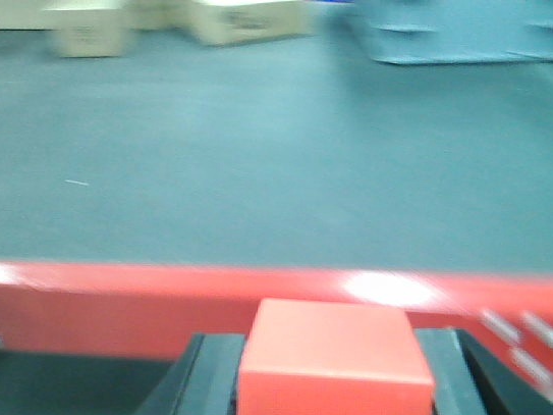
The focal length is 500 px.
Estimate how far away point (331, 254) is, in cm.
55.4
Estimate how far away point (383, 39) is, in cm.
101.3
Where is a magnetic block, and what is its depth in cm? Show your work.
Position in the image: (333, 394)
Edges: (237, 393), (432, 402)
Apparent size = sqrt((432 - 237)**2 + (402 - 393)**2) = 195 px
Actual size ~ 3.6 cm
Depth = focal length * actual size / apparent size = 500 * 3.6 / 195 = 9.2 cm
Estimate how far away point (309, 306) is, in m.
0.108
